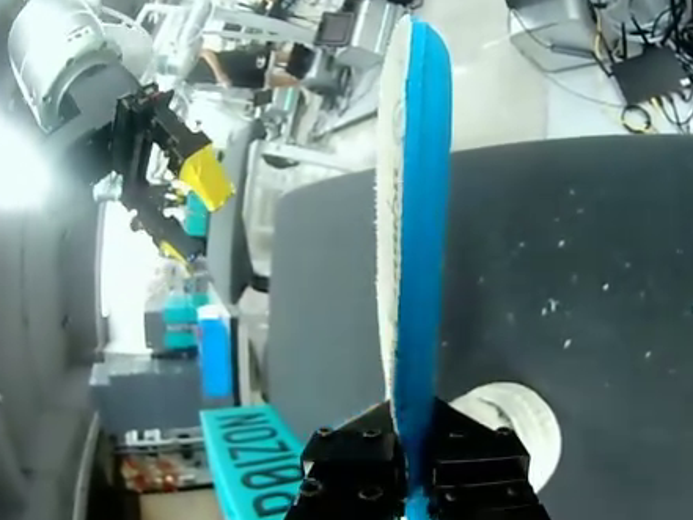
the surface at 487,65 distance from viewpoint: 1.08 meters
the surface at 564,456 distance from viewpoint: 0.14 meters
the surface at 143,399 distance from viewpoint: 1.37 meters
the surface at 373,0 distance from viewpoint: 1.48 meters
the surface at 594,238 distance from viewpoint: 0.15 meters
